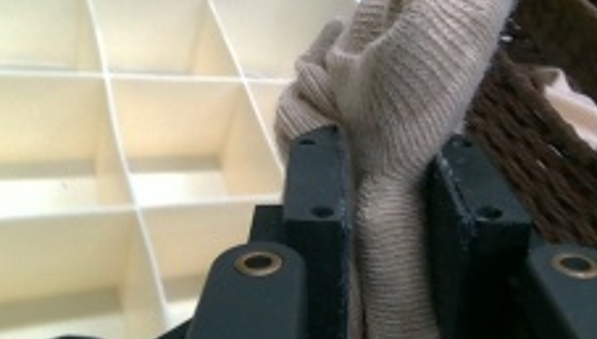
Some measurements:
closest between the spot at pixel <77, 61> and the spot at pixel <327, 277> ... The spot at pixel <327, 277>.
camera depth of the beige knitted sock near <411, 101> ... 8.5 cm.
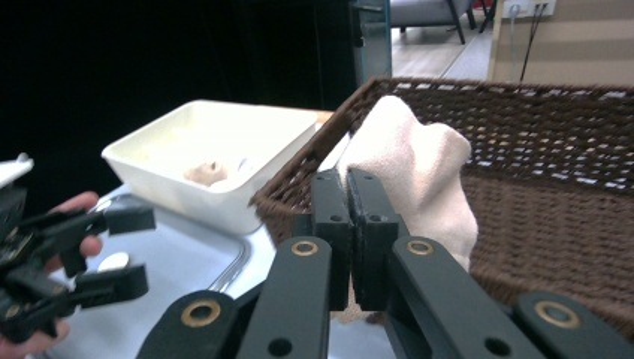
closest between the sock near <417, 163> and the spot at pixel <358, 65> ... The sock near <417, 163>.
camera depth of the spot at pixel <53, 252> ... 24.6 cm.
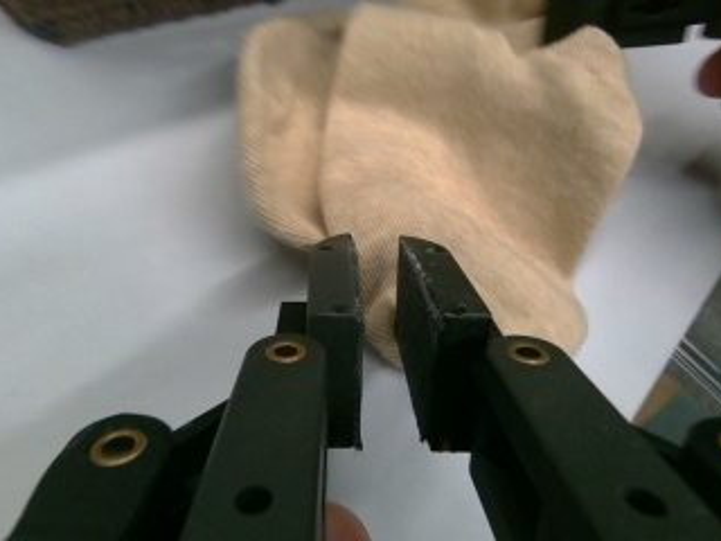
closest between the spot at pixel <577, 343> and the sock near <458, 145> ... The spot at pixel <577, 343>.
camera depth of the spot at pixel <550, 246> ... 13.0 cm.
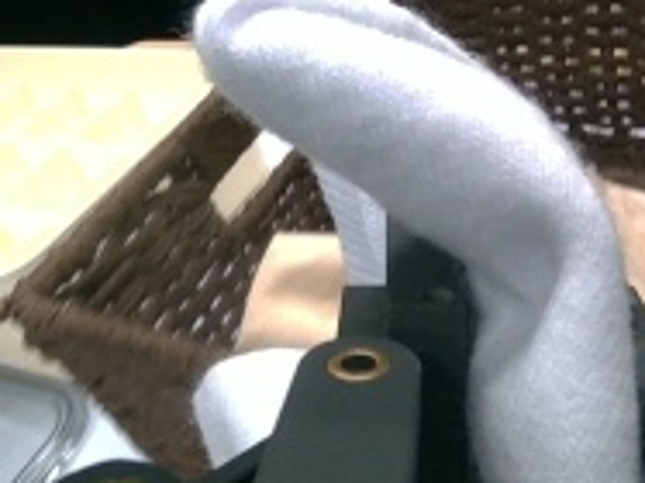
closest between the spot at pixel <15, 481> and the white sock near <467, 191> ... The white sock near <467, 191>.
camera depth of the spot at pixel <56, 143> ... 49.5 cm.
